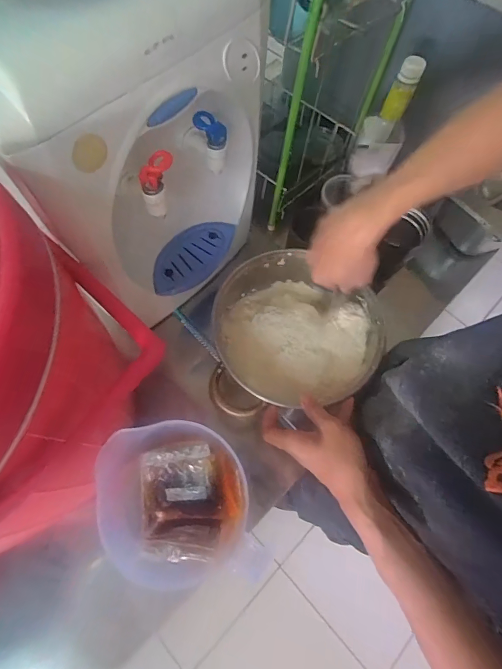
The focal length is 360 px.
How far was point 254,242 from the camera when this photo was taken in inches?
28.93

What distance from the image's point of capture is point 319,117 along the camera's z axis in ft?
2.403

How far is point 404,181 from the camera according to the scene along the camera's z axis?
347 millimetres

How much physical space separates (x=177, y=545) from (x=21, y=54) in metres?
0.461

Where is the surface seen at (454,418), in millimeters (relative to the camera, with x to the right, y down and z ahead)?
(158, 63, 305)

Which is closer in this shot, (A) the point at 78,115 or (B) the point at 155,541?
(A) the point at 78,115

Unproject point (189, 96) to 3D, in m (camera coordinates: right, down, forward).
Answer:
(-0.062, -0.237, 0.336)

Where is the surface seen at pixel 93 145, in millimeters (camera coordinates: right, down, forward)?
(-136, -164, 287)

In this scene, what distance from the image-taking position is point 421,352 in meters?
0.376

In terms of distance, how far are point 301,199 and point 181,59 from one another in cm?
44.2

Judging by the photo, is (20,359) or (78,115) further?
(78,115)

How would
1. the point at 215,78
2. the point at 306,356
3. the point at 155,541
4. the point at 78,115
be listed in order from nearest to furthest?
the point at 78,115 → the point at 215,78 → the point at 155,541 → the point at 306,356

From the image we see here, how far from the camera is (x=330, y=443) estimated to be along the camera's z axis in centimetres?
40.6

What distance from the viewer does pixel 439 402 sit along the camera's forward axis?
32.3 cm

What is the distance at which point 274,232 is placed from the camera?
2.377 ft

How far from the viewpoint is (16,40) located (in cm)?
24.0

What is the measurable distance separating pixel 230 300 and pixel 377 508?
13.54 inches

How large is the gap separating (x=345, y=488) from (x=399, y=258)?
1.147ft

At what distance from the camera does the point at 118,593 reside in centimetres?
120.6

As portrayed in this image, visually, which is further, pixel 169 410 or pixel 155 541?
pixel 169 410

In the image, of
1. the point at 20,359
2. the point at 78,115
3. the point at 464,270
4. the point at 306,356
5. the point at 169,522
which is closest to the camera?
the point at 20,359

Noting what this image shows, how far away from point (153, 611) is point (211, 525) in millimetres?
1022

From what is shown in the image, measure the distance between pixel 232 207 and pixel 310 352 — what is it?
0.852ft
